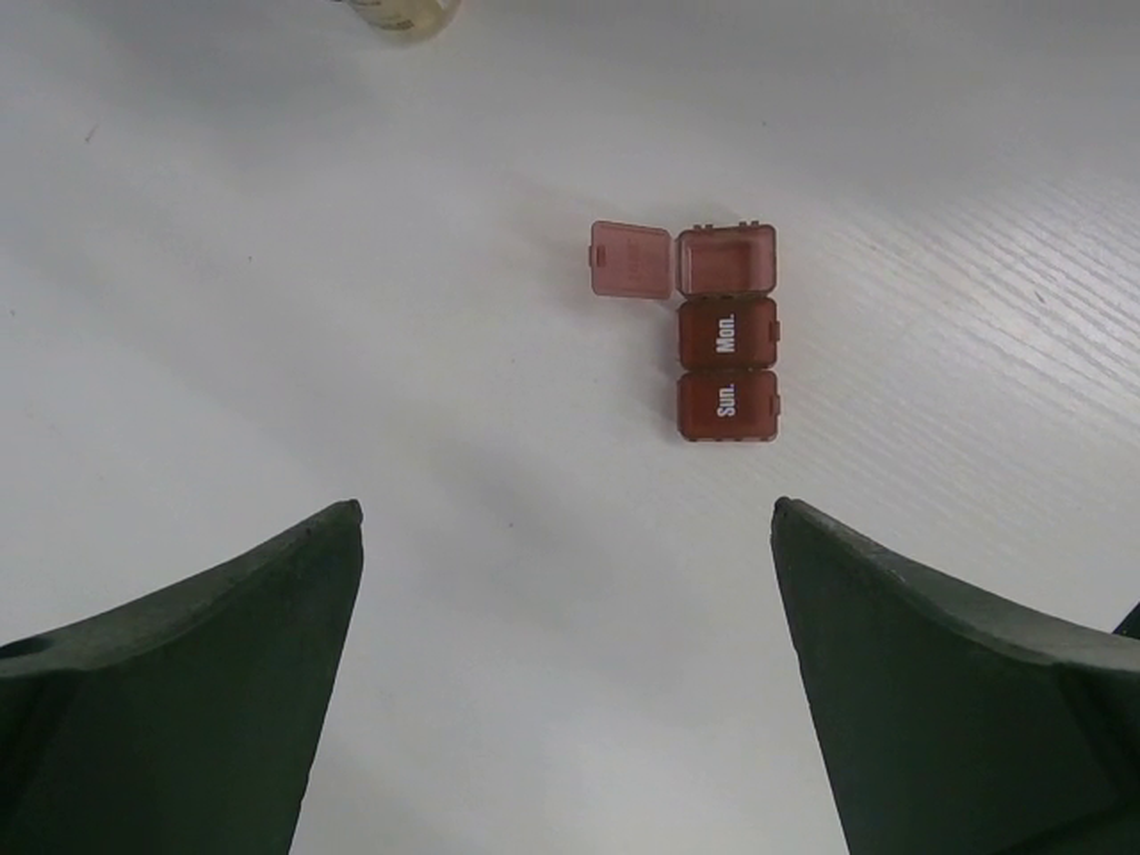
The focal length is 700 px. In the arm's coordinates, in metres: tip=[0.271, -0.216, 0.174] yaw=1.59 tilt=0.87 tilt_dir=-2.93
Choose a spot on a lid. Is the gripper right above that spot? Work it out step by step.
Lid: at (631, 257)
Going straight down, the gripper lands at: (653, 461)
Gap right in the image ≈ -0.004 m
Gap up in the image ≈ 0.081 m
Image right, in the arm's axes = (cos(yaw), sin(yaw)) = (cos(1.59), sin(1.59)) = (-0.019, 1.000)
Image up, in the arm's axes = (-sin(yaw), cos(yaw)) = (-1.000, -0.019)
Move = gap right × image right + gap up × image up = -0.004 × (-0.019, 1.000) + 0.081 × (-1.000, -0.019) = (-0.081, -0.006) m
New position = tip + move = (0.271, -0.216) + (-0.081, -0.006) = (0.190, -0.222) m
Length of the move = √((-0.081)² + (-0.006)²) = 0.081 m
Lined up (within 0.02 m)? 0.081 ≥ 0.02, so no
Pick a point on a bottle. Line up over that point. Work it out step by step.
Bottle: at (401, 31)
Going straight down, the gripper lands at: (653, 461)
Gap right in the image ≈ -0.113 m
Gap up in the image ≈ 0.196 m
Image right, in the arm's axes = (cos(yaw), sin(yaw)) = (cos(1.59), sin(1.59)) = (-0.019, 1.000)
Image up, in the arm's axes = (-sin(yaw), cos(yaw)) = (-1.000, -0.019)
Move = gap right × image right + gap up × image up = -0.113 × (-0.019, 1.000) + 0.196 × (-1.000, -0.019) = (-0.194, -0.117) m
New position = tip + move = (0.271, -0.216) + (-0.194, -0.117) = (0.077, -0.333) m
Length of the move = √((-0.194)² + (-0.117)²) = 0.227 m
Lined up before moving (within 0.02 m)? 0.227 ≥ 0.02, so no
